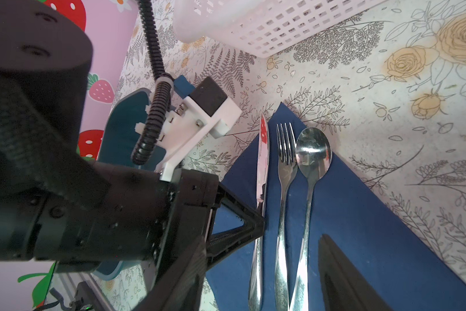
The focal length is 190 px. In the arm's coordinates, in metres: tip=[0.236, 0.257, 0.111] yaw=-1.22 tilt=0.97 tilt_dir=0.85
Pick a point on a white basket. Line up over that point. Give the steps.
White basket: at (287, 12)
Spot straight below the gripper: (322, 230)
Offset right in the picture ≈ 0.010 m (measured parallel to the ground, though from here the point appears left of the landing spot)
Offset up in the picture ≈ 0.167 m
Picture right, in the arm's axes = (cos(yaw), sin(yaw)) = (cos(-1.22), sin(-1.22)) = (0.344, -0.939)
Picture up, in the arm's axes = (-sin(yaw), cos(yaw)) = (0.939, 0.344)
Move = offset right · picture right + offset up · picture up = 0.010 · (0.344, -0.939) + 0.167 · (0.939, 0.344) = (0.160, 0.048) m
Goal = tip + move = (0.236, 0.257) + (0.160, 0.048) = (0.396, 0.305) m
Distance to move = √(0.160² + 0.048²) = 0.167 m
Lined up before moving (within 0.02 m)? 0.167 ≥ 0.02, so no
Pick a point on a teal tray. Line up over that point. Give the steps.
Teal tray: at (123, 135)
Spot straight below the gripper: (322, 230)
Offset right in the picture ≈ -0.353 m
Offset up in the picture ≈ 0.144 m
Picture right, in the arm's axes = (cos(yaw), sin(yaw)) = (cos(-1.22), sin(-1.22)) = (0.344, -0.939)
Picture up, in the arm's axes = (-sin(yaw), cos(yaw)) = (0.939, 0.344)
Move = offset right · picture right + offset up · picture up = -0.353 · (0.344, -0.939) + 0.144 · (0.939, 0.344) = (0.014, 0.381) m
Goal = tip + move = (0.236, 0.257) + (0.014, 0.381) = (0.250, 0.638) m
Distance to move = √(0.014² + 0.381²) = 0.381 m
Lined up before moving (within 0.02 m)? 0.381 ≥ 0.02, so no
